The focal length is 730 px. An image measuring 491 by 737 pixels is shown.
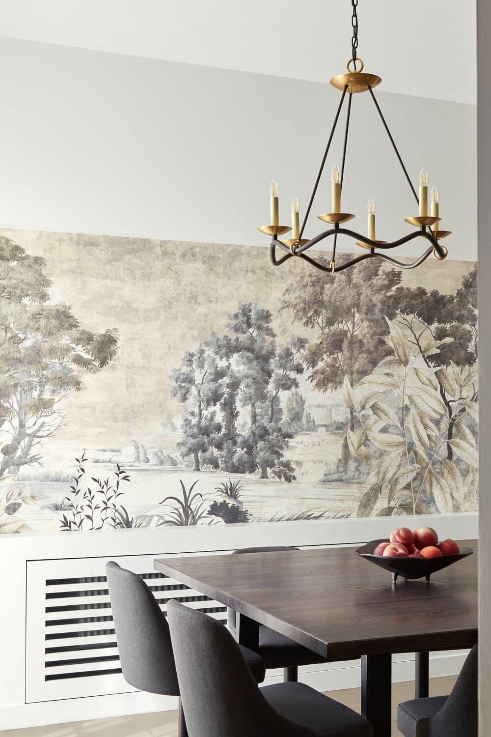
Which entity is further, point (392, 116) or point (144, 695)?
point (392, 116)

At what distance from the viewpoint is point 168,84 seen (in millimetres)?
3846

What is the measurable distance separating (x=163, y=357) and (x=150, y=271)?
1.47 feet

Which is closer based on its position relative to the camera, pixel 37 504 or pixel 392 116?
pixel 37 504

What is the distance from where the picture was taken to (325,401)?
4066 mm

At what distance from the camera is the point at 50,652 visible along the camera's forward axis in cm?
343

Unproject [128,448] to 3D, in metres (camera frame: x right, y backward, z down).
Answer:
(-0.59, -3.69, 0.41)

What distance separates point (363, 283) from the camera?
13.7ft

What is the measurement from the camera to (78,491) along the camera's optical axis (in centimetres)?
360

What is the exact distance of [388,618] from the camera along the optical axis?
1.87 metres

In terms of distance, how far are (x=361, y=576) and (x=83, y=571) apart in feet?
5.23

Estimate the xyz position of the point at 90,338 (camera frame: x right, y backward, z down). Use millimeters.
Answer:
(-777, -3656, -151)

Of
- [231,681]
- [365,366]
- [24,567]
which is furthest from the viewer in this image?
[365,366]

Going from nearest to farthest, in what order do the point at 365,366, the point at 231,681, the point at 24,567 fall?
the point at 231,681 → the point at 24,567 → the point at 365,366

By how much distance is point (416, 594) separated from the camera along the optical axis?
2195 millimetres

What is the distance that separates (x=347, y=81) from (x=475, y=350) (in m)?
2.55

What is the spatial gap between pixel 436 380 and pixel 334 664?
5.56ft

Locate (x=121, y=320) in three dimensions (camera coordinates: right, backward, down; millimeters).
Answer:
(-632, -3721, -244)

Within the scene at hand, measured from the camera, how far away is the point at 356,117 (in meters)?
4.20

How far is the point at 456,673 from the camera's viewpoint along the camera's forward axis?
13.5ft

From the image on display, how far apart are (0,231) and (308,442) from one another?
6.36 feet

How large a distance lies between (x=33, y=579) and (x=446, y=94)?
350cm
